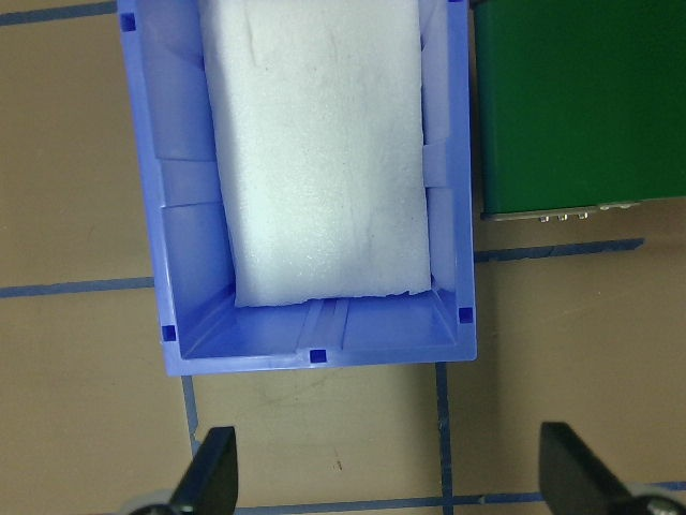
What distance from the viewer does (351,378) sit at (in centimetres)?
46.6

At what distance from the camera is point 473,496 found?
0.481m

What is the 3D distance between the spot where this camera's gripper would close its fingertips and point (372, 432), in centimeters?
33.2

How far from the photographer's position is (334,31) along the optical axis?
0.387m

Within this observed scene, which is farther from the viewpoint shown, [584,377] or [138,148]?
[584,377]

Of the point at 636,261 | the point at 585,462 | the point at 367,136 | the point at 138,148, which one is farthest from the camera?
the point at 636,261

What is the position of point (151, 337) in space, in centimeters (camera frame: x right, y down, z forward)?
(-18.2, 7.3, 46.6)

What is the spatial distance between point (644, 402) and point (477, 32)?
1.193ft

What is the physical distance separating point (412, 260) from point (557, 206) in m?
0.119

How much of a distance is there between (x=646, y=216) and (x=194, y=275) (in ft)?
1.254

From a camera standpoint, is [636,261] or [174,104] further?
[636,261]

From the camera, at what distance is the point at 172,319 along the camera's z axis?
32.0 centimetres

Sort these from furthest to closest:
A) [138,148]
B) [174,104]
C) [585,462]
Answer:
[174,104] > [138,148] > [585,462]

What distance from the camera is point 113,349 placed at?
1.538ft

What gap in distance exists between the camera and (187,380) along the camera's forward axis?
0.471m

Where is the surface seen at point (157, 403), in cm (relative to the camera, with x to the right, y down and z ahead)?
(-18.1, 13.8, 47.6)

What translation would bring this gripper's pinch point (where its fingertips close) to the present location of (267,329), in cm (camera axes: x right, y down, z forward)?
(-7.2, -0.4, 21.5)

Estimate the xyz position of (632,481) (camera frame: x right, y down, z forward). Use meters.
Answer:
(0.275, 0.212, 0.474)

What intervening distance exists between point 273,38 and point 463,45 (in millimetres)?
171

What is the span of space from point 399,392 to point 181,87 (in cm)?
31.8

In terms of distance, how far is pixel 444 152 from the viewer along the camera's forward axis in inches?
12.48

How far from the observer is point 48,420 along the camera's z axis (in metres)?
0.483

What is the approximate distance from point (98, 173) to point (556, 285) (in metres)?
0.423

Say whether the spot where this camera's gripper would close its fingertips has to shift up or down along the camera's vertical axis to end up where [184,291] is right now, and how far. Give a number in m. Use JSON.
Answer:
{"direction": "up", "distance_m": 0.036}

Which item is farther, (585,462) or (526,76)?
(526,76)

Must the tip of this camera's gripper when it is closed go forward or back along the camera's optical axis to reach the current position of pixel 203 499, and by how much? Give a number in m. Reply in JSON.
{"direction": "back", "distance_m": 0.047}

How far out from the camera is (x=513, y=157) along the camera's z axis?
0.359 metres
